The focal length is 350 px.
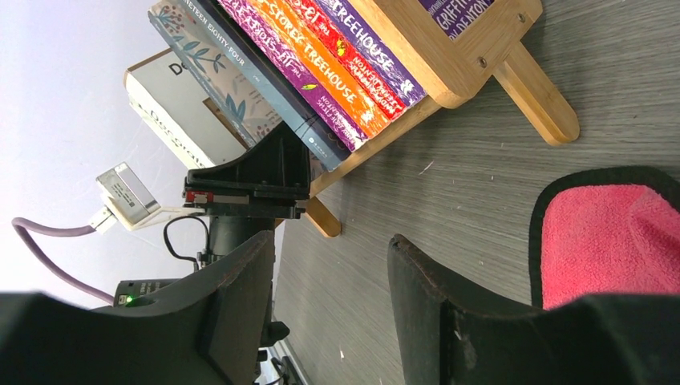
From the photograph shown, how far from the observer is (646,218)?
174 millimetres

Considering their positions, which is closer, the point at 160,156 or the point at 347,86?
the point at 347,86

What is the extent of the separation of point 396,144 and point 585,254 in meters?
0.23

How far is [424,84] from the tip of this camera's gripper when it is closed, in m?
0.09

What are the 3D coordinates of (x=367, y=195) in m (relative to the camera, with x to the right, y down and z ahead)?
(0.042, -0.002, 0.455)

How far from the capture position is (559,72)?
0.781 ft

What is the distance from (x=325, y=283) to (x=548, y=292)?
14.32 inches

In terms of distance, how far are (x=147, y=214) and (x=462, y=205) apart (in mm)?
257

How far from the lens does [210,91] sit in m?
0.31

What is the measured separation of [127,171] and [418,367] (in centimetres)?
24.4

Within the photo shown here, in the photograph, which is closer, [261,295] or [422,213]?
[261,295]

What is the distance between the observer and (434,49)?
0.570 ft

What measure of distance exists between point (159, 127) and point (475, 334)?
1.413 feet

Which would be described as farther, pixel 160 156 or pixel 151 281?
pixel 160 156

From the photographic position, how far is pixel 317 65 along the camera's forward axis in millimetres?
222

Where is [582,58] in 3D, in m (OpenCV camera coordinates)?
(0.162, -0.091, 0.225)

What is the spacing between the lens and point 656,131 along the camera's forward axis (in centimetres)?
18.8

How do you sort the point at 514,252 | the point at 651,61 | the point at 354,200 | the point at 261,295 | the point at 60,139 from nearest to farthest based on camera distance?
the point at 261,295 < the point at 651,61 < the point at 514,252 < the point at 354,200 < the point at 60,139

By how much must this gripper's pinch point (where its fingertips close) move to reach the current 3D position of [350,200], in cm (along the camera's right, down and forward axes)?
(2.5, -1.4, 34.4)

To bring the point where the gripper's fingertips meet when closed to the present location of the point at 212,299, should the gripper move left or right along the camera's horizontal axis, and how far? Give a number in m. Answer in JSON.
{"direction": "left", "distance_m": 0.024}

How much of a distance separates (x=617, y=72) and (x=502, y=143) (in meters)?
0.09

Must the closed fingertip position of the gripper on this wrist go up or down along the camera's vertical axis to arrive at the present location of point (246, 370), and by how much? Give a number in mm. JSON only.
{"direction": "down", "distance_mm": 34}

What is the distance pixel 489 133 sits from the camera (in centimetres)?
28.8

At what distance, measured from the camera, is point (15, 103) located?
59.7 cm

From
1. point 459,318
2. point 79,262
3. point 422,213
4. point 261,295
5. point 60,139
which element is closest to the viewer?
point 459,318

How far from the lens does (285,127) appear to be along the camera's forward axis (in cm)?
31.3

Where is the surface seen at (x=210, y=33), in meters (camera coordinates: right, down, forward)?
(-0.091, -0.119, 0.251)
